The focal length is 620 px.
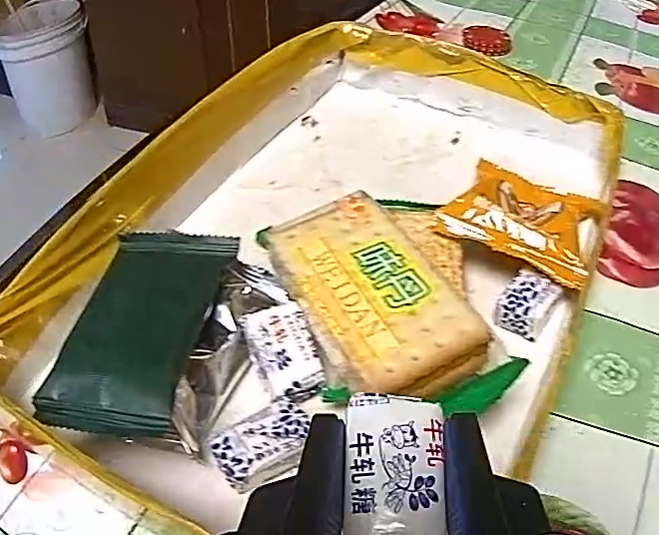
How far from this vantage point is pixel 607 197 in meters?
0.263

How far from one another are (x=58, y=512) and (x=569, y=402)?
0.195 metres

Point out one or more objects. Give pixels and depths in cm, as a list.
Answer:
- yellow tray [264,72]: 31.9 cm
- small white nougat candy [394,482]: 11.2 cm

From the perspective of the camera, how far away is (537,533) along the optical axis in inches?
3.15

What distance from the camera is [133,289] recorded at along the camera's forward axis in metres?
0.219

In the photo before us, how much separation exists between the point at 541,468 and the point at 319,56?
0.266 meters

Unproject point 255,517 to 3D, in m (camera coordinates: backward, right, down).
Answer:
(-0.093, -0.013, 0.040)

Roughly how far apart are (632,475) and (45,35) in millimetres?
1869

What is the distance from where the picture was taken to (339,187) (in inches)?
12.39

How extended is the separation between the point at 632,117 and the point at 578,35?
0.141m

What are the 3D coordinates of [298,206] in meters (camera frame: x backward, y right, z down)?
(-0.305, -0.016, -0.030)

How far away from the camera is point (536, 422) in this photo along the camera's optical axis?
0.590ft

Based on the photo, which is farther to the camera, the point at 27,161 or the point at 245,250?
the point at 27,161

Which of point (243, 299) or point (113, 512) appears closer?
point (113, 512)

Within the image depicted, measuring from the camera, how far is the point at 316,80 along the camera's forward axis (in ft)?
1.189

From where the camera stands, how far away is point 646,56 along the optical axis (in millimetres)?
457

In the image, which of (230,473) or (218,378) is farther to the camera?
(218,378)

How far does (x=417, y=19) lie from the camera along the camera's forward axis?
486 mm
